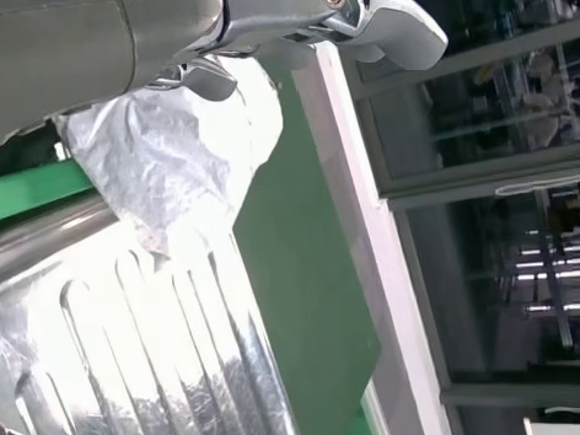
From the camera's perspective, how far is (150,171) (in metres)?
0.228

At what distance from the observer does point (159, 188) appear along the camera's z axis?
0.230 m

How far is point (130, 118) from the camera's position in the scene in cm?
22.6

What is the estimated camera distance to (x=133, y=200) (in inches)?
9.06

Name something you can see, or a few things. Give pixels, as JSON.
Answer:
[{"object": "tray", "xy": [139, 369]}]

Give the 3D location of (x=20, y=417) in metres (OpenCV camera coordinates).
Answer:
(-0.119, 0.089, 0.223)

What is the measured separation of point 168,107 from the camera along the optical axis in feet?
0.734

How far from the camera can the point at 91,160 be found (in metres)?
0.228

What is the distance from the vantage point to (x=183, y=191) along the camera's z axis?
0.234 metres

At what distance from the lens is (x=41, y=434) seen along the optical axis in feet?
0.760
